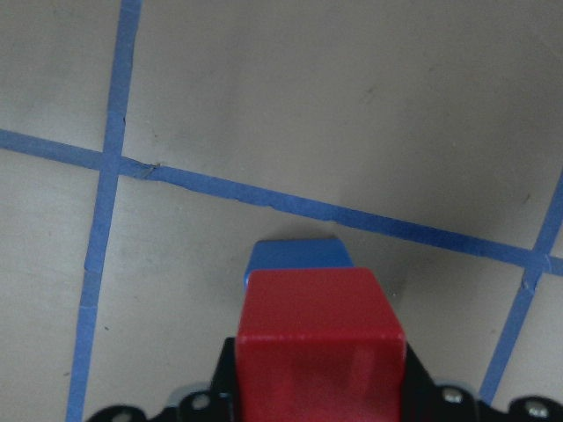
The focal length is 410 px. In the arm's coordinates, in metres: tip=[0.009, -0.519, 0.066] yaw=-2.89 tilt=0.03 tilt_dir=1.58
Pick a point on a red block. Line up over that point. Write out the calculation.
Red block: pixel (321, 345)
Where the gripper would land: (313, 358)
Offset right in the picture ≈ 0.001 m
Offset up in the picture ≈ 0.024 m
Picture right, in the arm's axes = (cos(yaw), sin(yaw)) = (cos(-2.89), sin(-2.89)) = (-0.969, -0.249)
Picture up, in the arm's axes = (-sin(yaw), cos(yaw)) = (0.249, -0.969)
Move = offset right * picture right + offset up * picture up = 0.001 * (-0.969, -0.249) + 0.024 * (0.249, -0.969) = (0.005, -0.024) m
Goal = tip + move = (0.009, -0.519) + (0.005, -0.024) = (0.014, -0.543) m
Length of the move = sqrt(0.005^2 + (-0.024)^2) = 0.025 m
Lined up to begin with (within 0.02 m)? 0.025 >= 0.02, so no
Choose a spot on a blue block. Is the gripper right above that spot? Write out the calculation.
Blue block: pixel (308, 252)
Where the gripper would land: (313, 358)
Offset right in the picture ≈ 0.002 m
Offset up in the picture ≈ 0.031 m
Picture right, in the arm's axes = (cos(yaw), sin(yaw)) = (cos(-2.89), sin(-2.89)) = (-0.969, -0.249)
Picture up, in the arm's axes = (-sin(yaw), cos(yaw)) = (0.249, -0.969)
Move = offset right * picture right + offset up * picture up = 0.002 * (-0.969, -0.249) + 0.031 * (0.249, -0.969) = (0.006, -0.031) m
Goal = tip + move = (0.009, -0.519) + (0.006, -0.031) = (0.015, -0.550) m
Length of the move = sqrt(0.006^2 + (-0.031)^2) = 0.032 m
Lined up (within 0.02 m)? 0.032 >= 0.02, so no
